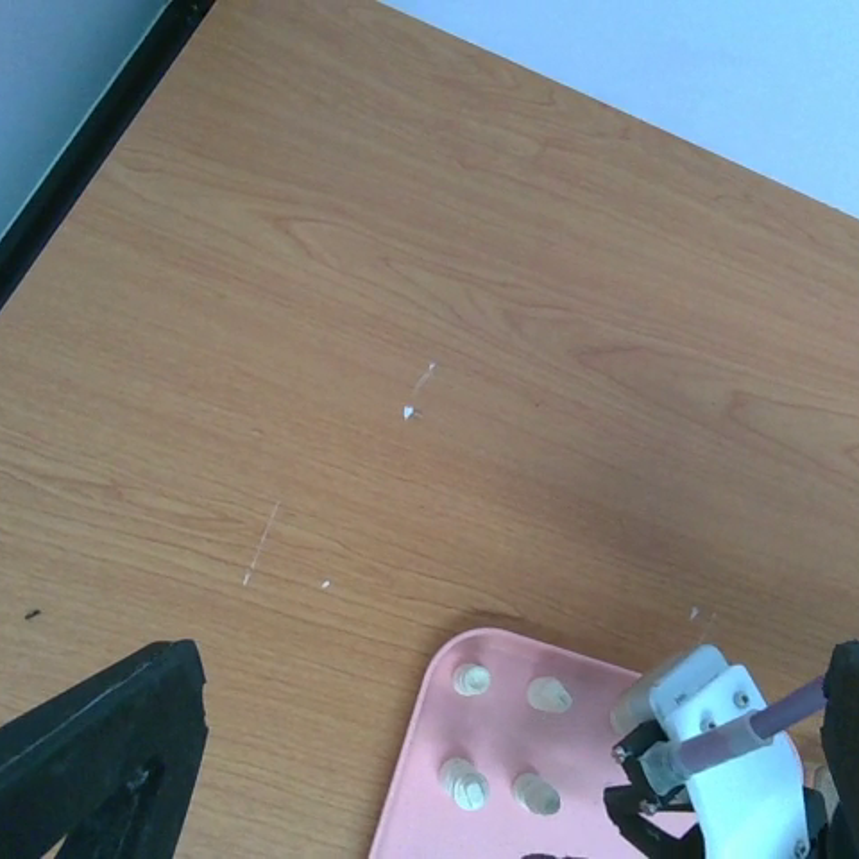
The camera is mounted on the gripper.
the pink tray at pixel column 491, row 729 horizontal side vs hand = Left.
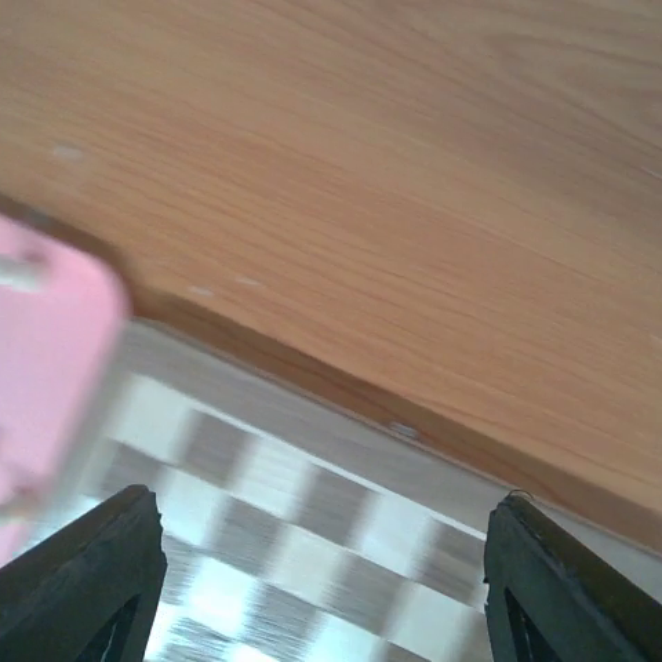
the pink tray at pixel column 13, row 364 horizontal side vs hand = Left.
